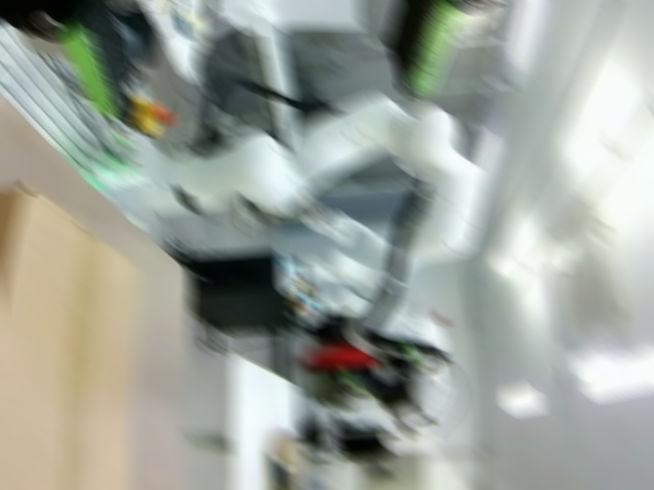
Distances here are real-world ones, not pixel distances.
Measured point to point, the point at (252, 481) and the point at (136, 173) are 56.7 inches apart.
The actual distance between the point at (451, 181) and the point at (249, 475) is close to 58.4 inches.
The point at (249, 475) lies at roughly 71.5 inches from the camera.
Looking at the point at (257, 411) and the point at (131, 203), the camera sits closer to the point at (131, 203).
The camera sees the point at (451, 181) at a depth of 34.1 inches.
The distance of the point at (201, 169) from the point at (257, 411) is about 54.6 inches.
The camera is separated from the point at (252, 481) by 72.2 inches.
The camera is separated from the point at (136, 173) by 34.3 inches.
